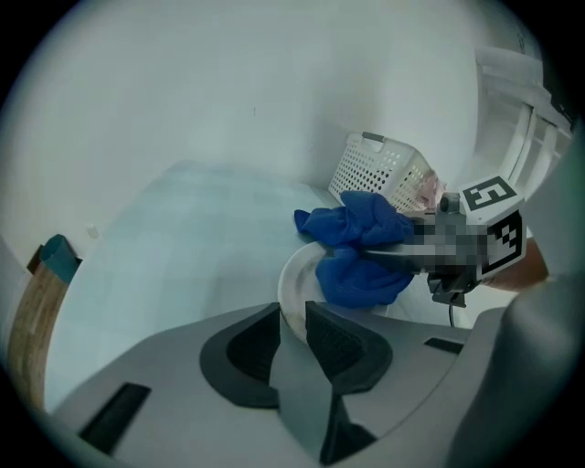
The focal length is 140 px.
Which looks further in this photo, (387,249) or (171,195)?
(171,195)

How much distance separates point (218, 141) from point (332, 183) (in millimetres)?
382

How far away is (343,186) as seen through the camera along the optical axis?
403 mm

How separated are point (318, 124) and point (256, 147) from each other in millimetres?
192

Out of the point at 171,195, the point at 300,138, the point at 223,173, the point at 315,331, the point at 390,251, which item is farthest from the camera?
the point at 300,138

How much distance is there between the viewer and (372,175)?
0.30m

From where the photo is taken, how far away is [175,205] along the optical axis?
0.581ft

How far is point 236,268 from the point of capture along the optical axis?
5.65 inches

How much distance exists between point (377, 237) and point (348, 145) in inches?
14.92

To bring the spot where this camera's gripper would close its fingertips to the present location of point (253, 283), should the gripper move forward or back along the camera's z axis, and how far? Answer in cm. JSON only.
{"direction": "forward", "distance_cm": 2.8}

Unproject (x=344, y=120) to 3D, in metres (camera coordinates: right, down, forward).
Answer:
(0.157, -0.347, 0.333)

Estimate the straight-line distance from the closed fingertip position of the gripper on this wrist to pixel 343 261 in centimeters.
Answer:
6.1

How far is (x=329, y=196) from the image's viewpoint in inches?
17.61

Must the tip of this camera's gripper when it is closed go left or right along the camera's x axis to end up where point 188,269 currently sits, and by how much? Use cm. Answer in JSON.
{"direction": "left", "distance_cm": 11.5}

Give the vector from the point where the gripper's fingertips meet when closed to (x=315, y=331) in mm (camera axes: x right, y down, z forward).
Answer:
(9, 17, -22)

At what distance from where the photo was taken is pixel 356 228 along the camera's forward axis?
14.9cm

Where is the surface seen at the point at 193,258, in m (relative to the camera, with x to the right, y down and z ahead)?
(-0.109, 0.026, 0.132)

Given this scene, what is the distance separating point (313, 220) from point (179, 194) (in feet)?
0.77

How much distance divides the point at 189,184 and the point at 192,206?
0.276 ft

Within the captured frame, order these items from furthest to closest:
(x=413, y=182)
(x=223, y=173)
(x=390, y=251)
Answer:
(x=223, y=173), (x=413, y=182), (x=390, y=251)

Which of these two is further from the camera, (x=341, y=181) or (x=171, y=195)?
(x=341, y=181)

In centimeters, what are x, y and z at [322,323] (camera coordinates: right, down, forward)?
(2.0, 5.9, 8.2)

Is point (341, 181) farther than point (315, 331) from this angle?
Yes

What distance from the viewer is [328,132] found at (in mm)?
356

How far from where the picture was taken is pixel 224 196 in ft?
0.78

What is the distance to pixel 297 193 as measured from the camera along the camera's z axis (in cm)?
36.7

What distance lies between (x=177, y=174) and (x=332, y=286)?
0.37 m
